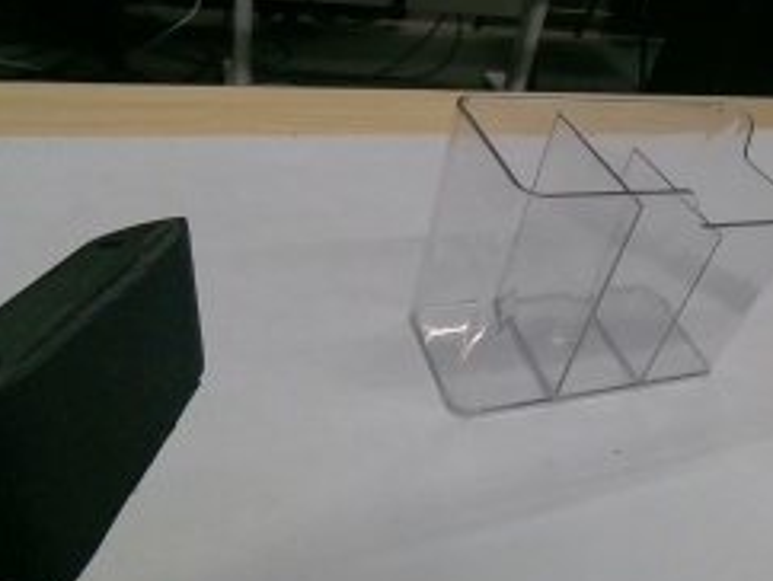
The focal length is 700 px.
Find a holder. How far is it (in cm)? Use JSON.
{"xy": [614, 228], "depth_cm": 23.0}
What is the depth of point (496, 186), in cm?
23.3
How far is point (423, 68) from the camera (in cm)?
202.9
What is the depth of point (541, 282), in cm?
23.8
